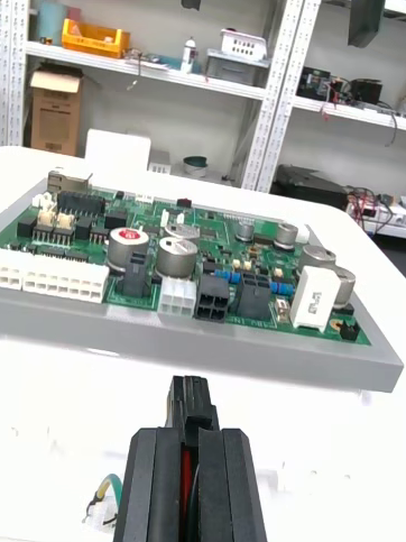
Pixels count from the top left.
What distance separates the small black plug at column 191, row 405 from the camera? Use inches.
Roughly 4.6 inches from the viewpoint.
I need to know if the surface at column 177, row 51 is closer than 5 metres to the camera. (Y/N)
Y
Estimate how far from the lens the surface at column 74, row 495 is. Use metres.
Roughly 0.250 metres.
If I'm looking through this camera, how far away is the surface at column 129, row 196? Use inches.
The surface at column 129, row 196 sits about 11.9 inches away.
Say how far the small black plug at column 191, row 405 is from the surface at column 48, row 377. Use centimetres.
Approximately 9.9 centimetres.
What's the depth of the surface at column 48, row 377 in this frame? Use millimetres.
Somewhere near 192 millimetres.
